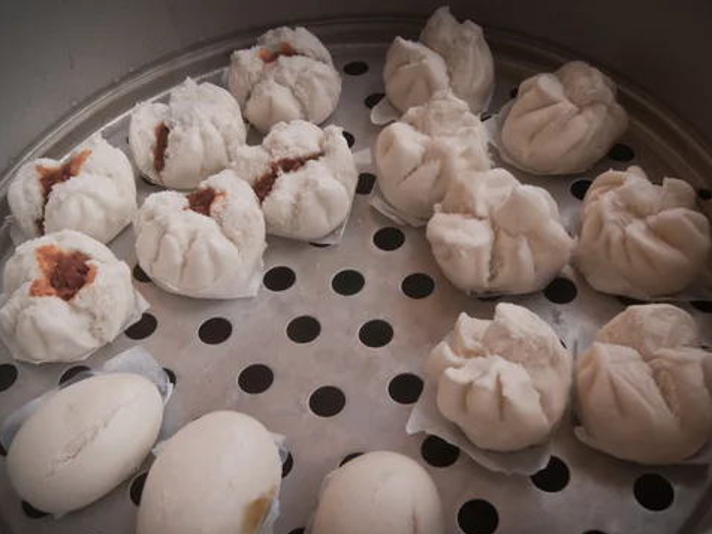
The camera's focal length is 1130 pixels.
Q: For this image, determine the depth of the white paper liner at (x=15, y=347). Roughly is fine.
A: About 54 cm
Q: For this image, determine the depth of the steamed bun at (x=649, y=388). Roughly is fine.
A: About 49 cm
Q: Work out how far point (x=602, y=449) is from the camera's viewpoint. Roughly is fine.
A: About 50 cm
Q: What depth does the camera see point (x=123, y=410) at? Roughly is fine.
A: About 50 cm
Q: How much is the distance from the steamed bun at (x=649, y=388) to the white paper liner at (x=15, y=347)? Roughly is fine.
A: About 30 cm
